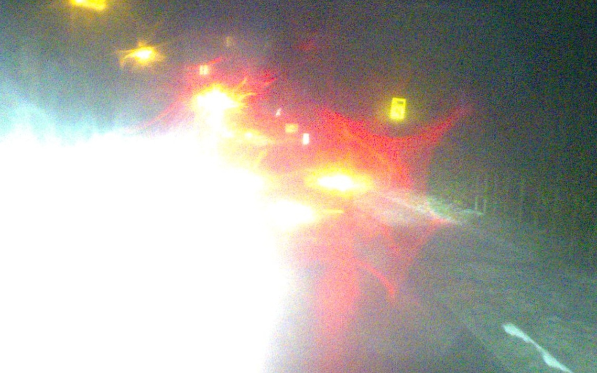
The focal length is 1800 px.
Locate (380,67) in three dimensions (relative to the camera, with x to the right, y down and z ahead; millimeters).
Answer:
(2533, -3663, 55445)

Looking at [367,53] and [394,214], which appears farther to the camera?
[367,53]

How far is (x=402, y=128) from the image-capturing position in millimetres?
55365

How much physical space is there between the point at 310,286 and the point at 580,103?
18.1 m

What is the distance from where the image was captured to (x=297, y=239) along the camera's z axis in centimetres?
2432

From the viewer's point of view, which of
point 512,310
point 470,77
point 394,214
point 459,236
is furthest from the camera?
point 470,77

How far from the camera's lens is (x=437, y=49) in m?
55.1

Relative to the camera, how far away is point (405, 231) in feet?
79.5

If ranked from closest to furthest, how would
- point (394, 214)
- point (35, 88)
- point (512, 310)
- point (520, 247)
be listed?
point (512, 310), point (394, 214), point (520, 247), point (35, 88)

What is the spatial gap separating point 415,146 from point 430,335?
40261 mm

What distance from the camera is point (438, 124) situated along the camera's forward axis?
2185 inches

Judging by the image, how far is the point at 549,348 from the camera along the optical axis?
514 inches

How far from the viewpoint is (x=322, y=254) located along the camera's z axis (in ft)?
79.8

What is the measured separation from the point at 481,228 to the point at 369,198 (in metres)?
7.47

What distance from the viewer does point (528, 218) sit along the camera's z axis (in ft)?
103

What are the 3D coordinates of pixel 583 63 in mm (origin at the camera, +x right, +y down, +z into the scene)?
(6541, -2805, 41036)

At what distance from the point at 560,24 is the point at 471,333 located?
1267 inches

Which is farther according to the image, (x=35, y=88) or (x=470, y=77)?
(x=470, y=77)

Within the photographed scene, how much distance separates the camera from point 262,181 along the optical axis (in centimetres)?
2443

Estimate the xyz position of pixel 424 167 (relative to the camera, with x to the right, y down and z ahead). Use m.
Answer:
(3.89, -0.57, 55.41)

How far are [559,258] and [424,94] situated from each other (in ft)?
102

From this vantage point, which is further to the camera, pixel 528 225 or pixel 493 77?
pixel 493 77

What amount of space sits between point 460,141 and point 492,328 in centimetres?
4024
